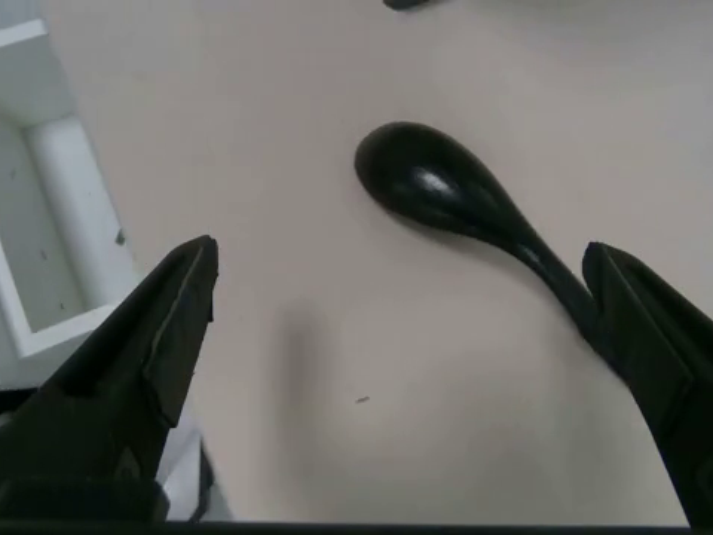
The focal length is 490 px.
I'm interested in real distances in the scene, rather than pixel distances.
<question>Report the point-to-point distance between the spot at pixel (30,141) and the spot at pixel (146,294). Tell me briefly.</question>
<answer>I'd say 0.669 metres.</answer>
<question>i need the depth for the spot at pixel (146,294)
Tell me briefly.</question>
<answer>Its depth is about 0.101 metres.</answer>
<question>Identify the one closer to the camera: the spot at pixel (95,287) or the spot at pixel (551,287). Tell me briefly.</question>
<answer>It looks like the spot at pixel (551,287) is nearer.</answer>
